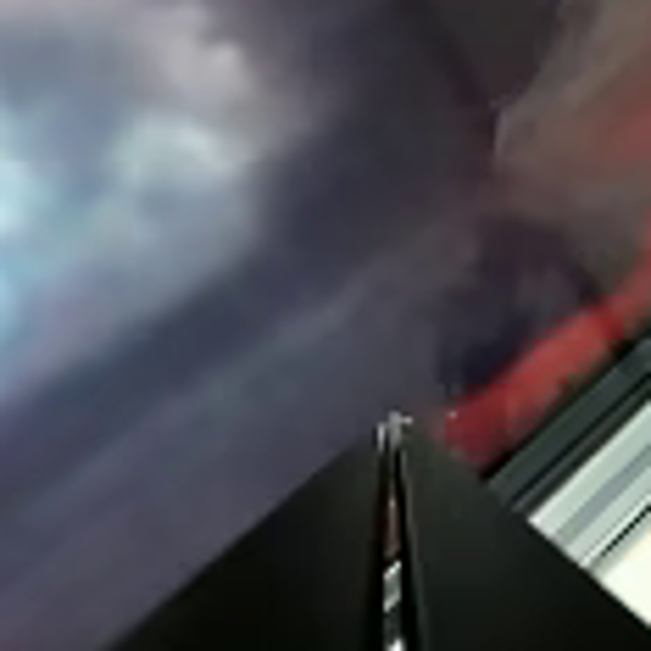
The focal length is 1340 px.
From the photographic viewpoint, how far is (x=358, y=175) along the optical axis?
0.552 meters

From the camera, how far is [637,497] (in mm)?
618

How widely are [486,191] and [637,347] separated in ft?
0.367

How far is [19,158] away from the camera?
463 millimetres

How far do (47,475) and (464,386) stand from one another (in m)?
0.189

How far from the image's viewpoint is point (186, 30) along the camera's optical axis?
19.04 inches

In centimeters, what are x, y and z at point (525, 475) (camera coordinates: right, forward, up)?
(8.9, 59.5, -6.7)

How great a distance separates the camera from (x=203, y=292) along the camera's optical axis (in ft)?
1.700

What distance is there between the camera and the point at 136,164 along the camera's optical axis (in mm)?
488

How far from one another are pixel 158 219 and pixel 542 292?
0.200 m

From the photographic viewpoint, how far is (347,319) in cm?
55.9

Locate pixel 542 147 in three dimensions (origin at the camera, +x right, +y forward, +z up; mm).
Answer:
(102, 622, 84)

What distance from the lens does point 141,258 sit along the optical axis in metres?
0.500

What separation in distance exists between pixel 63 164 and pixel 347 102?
125 mm

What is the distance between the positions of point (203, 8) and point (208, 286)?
0.106 m

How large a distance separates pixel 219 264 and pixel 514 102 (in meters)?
0.169

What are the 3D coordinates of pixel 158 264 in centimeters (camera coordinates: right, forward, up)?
(-6.3, 50.5, 2.3)

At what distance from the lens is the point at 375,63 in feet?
1.769
